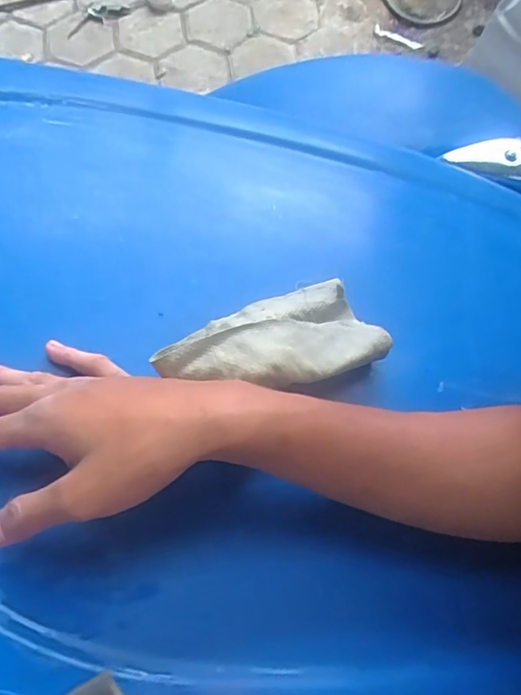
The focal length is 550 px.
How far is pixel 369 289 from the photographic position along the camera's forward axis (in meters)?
0.432

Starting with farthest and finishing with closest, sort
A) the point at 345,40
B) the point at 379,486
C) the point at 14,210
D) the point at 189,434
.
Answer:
the point at 345,40 > the point at 14,210 > the point at 379,486 > the point at 189,434

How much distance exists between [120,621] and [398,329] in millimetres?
272

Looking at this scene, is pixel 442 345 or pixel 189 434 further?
pixel 442 345

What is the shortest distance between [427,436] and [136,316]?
206 millimetres

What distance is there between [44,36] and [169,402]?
5.343 feet

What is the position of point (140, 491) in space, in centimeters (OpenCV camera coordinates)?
(-5.8, 7.0, 26.8)

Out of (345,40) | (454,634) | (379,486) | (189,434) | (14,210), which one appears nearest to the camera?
(189,434)

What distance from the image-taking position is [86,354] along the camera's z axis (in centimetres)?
34.5

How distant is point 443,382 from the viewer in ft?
1.314

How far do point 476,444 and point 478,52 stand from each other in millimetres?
1160

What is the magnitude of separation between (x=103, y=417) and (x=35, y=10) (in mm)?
1699

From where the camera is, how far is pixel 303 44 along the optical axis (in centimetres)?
148.2

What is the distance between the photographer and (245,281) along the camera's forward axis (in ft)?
1.343

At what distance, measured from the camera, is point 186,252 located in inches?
16.22

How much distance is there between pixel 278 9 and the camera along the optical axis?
1506mm

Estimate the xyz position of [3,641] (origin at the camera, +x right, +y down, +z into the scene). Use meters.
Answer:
(-0.134, 0.153, 0.291)

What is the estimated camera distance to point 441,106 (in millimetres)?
684

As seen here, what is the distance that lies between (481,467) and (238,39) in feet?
4.937

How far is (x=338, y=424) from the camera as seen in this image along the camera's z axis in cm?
28.8

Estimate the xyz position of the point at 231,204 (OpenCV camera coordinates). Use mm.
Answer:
(-23, -115, 440)

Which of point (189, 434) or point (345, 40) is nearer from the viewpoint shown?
point (189, 434)

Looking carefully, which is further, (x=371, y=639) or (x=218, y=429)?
(x=371, y=639)
